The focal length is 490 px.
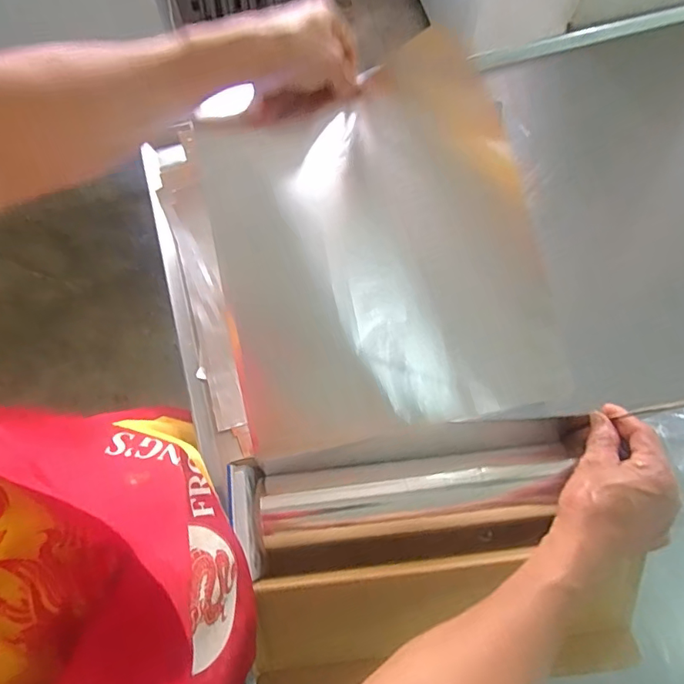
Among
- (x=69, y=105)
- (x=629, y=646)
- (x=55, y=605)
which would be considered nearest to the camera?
(x=55, y=605)

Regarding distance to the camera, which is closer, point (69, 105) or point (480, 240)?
point (69, 105)

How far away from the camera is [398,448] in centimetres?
47.9

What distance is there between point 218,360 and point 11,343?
118.9 centimetres

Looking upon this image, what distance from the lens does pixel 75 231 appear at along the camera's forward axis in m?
1.433

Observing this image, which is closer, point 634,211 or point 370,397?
point 370,397

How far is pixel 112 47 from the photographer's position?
1.182ft

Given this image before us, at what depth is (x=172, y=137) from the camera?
66.0cm

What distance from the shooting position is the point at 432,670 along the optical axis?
11.63 inches

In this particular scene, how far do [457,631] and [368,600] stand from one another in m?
0.116

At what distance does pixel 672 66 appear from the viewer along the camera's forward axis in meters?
0.689

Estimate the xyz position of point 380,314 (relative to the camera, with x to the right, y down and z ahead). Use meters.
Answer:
(0.035, -0.025, 0.449)

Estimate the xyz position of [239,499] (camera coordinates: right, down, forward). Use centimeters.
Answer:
(-9.2, 14.1, 43.5)

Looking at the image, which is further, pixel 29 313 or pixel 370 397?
pixel 29 313

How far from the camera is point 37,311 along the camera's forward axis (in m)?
1.430

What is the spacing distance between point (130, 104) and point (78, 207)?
1.226 meters

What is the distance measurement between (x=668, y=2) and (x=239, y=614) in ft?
3.125

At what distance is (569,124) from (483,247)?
1.064 feet

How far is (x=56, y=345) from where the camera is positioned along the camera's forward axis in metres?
1.416

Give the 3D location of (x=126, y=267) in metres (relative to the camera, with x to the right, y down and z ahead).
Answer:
(-0.626, -0.214, 1.430)

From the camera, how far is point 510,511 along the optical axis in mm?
447

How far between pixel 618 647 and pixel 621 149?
0.581 meters

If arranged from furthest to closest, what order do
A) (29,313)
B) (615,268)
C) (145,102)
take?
(29,313) → (615,268) → (145,102)
